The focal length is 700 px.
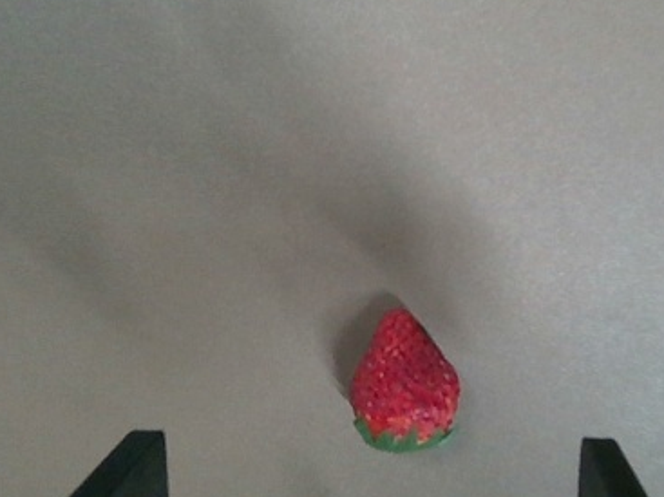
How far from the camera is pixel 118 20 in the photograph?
0.644 ft

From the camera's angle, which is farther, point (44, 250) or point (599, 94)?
point (44, 250)

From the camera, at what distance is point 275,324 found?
21.2 centimetres

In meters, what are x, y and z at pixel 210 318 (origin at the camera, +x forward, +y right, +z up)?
(0.213, -0.035, -0.020)

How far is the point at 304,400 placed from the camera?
21.6 centimetres

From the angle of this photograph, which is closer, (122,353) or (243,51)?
(243,51)

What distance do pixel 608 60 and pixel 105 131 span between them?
0.468ft

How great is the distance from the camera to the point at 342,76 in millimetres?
194

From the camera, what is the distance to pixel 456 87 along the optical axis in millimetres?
192

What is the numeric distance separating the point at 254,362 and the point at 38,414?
6.7cm

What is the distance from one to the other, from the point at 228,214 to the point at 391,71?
6.2 cm

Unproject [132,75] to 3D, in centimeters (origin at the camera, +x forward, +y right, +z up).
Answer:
(19.9, -5.5, 4.8)

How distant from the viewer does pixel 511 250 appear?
20.1 cm

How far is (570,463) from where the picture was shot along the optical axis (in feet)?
0.704

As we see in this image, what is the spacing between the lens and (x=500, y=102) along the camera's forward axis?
192mm

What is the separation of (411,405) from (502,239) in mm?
54

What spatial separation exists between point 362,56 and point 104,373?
0.120 meters

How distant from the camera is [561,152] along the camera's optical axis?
7.63 inches

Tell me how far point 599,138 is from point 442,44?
0.052 meters

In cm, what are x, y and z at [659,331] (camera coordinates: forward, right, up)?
(20.3, 9.9, -2.5)

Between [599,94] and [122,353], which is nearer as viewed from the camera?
[599,94]
